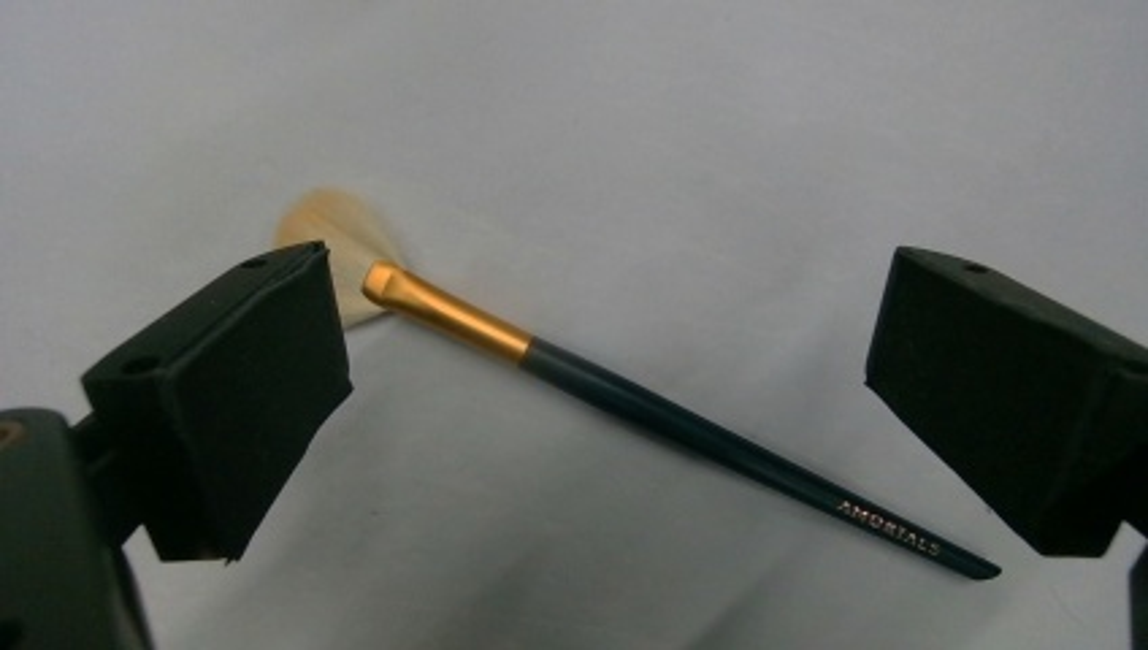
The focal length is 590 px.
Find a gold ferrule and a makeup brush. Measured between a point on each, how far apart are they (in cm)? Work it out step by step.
Gold ferrule: pixel (396, 291), depth ≈ 12.1 cm
Makeup brush: pixel (328, 218), depth ≈ 12.4 cm
Offset in the image plane ≈ 2.2 cm
Depth offset = 12.4 − 12.1 = 0.3 cm
Distance = √(offset in the image plane² + depth offset²) = √(2.2² + 0.3²) = 2.2 cm
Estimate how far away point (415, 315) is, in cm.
12.2
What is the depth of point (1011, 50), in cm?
13.6
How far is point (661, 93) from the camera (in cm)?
13.2
